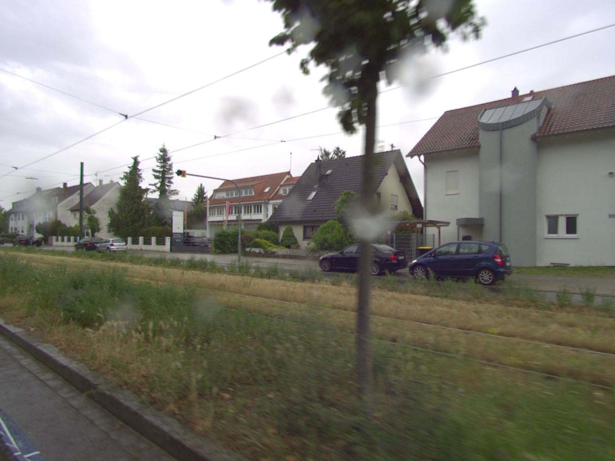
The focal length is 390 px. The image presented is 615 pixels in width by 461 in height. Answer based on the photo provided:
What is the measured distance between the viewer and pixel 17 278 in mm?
10885

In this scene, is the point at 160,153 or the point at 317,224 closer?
the point at 317,224

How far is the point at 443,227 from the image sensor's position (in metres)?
23.4

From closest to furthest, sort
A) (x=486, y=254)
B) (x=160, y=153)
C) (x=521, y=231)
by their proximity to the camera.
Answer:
(x=486, y=254), (x=521, y=231), (x=160, y=153)

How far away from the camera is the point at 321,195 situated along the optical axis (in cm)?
3429

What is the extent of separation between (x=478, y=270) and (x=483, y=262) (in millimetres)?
384

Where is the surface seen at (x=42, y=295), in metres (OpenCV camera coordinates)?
(-5.41, 1.29, 7.88)

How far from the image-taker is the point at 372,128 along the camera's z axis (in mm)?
2759

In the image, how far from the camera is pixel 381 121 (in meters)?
2.69

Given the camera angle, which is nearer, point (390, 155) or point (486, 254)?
point (486, 254)

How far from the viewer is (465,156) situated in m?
24.0

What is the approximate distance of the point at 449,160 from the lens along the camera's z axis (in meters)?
24.6

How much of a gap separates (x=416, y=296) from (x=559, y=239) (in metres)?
14.7

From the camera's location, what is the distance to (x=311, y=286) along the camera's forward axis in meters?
12.2

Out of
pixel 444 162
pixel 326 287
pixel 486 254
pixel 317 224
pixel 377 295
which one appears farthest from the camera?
pixel 317 224

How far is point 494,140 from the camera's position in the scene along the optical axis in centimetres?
2146

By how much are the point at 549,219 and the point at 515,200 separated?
2.29 meters

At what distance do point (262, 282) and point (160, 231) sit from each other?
102 feet

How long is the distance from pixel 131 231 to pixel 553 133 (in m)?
41.1

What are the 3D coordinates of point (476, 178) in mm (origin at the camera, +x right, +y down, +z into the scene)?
(10274, -3097, 23478)

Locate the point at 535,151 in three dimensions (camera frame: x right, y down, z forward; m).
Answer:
(12.25, -4.12, 20.80)

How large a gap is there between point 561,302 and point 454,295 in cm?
233

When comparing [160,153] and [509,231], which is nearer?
[509,231]
